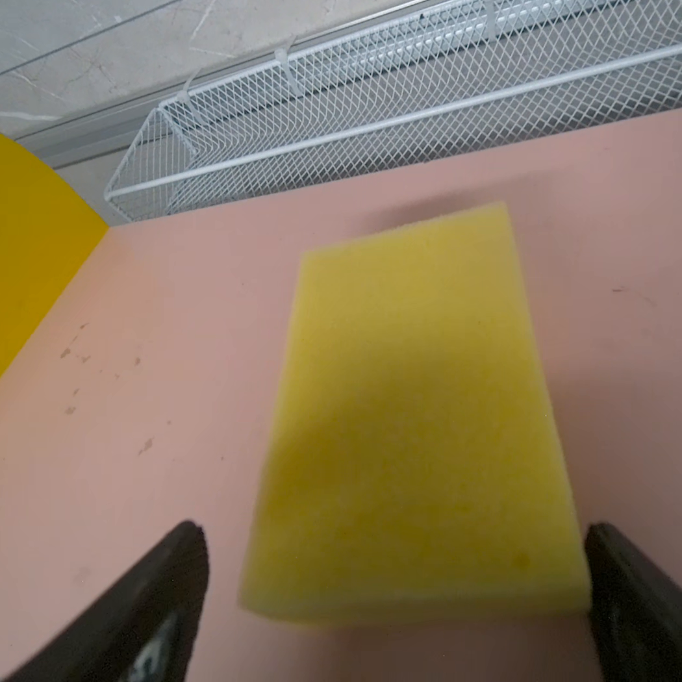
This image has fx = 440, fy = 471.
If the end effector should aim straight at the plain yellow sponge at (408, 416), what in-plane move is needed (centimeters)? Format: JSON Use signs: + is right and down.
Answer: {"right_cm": 0.1, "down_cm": -2.1}
